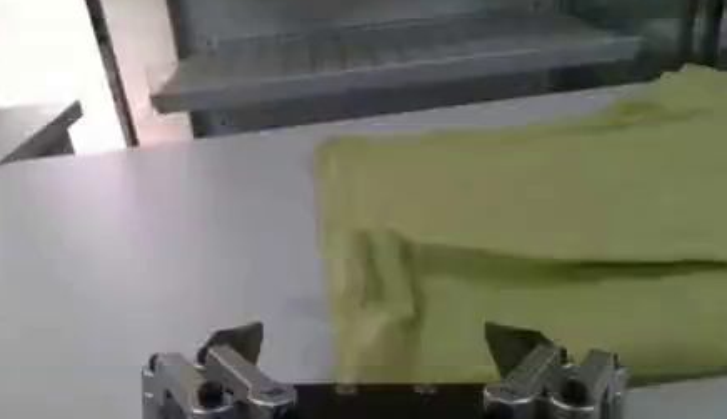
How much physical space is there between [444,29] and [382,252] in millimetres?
1006

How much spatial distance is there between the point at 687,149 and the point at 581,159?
0.254ft

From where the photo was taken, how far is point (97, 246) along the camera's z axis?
0.36 meters

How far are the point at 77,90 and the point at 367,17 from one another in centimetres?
88.7

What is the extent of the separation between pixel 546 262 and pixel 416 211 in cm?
9.4

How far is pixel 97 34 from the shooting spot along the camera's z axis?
817 millimetres

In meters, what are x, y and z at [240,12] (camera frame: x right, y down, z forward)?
(-0.286, -0.457, 1.258)

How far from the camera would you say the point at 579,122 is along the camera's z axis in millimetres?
475

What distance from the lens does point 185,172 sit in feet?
1.52

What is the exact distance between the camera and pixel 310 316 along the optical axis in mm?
277

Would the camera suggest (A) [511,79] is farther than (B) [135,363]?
Yes

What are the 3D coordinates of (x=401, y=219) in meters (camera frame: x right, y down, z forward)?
(0.024, 0.006, 0.357)

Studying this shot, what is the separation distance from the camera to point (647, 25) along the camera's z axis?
1.00 m

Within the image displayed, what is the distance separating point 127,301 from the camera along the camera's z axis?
30.2 cm

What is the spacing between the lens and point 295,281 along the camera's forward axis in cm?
30.7

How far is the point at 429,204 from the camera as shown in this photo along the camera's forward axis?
37.2 cm

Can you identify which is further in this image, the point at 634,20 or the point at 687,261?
the point at 634,20

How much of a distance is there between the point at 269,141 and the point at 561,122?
261 mm

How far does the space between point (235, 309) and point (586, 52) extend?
92.8cm

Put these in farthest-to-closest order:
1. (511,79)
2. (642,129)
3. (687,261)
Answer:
(511,79) > (642,129) > (687,261)

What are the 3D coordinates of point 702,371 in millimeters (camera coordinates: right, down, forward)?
(135, 65, 225)

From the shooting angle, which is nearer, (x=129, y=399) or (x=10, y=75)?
(x=129, y=399)

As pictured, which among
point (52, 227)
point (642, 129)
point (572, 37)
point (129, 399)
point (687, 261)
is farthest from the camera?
point (572, 37)
